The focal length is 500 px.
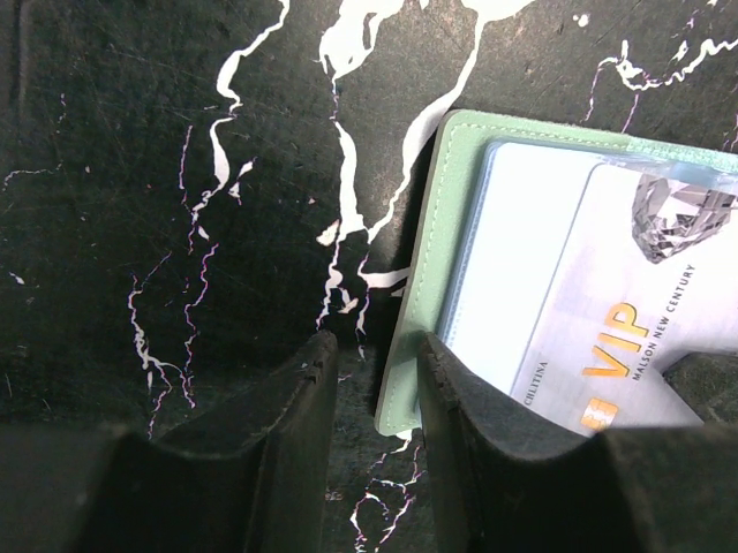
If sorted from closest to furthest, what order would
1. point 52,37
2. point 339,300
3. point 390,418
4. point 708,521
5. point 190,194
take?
point 708,521, point 52,37, point 190,194, point 339,300, point 390,418

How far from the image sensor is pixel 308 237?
0.134 metres

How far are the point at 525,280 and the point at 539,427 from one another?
2.88 inches

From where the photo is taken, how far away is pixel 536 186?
13.3 centimetres

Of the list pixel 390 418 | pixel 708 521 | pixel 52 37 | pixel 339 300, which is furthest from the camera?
pixel 390 418

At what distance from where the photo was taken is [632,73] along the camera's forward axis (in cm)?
13.0

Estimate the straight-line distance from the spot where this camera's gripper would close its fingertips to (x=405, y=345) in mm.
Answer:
11

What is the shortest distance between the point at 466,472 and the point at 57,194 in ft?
0.357

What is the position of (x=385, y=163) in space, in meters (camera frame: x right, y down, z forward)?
(0.004, -0.029, 0.129)

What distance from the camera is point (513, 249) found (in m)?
0.140

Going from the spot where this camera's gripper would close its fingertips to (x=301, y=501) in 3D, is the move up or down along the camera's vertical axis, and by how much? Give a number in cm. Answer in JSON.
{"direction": "down", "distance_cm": 2.1}

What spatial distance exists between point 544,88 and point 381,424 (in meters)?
0.114

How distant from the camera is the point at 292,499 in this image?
0.079 meters

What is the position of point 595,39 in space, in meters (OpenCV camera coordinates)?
(0.058, -0.060, 0.124)

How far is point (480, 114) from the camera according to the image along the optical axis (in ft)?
0.413

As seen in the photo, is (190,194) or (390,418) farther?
(390,418)

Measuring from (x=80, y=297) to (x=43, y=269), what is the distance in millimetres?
11

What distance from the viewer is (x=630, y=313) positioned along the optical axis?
146 millimetres

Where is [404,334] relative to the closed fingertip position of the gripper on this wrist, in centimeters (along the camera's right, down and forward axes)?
(0.9, -0.1, 0.2)

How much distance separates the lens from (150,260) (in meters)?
0.128

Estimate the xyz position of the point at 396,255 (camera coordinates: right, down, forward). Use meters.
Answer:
(0.008, -0.006, 0.142)

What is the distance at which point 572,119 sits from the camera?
13.3 cm

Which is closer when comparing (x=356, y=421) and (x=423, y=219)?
(x=423, y=219)

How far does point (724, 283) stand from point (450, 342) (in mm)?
82

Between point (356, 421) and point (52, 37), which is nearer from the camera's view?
point (52, 37)

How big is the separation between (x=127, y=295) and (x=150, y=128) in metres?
0.044

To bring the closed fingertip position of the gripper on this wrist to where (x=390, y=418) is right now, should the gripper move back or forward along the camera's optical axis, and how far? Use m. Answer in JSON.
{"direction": "forward", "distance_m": 0.018}
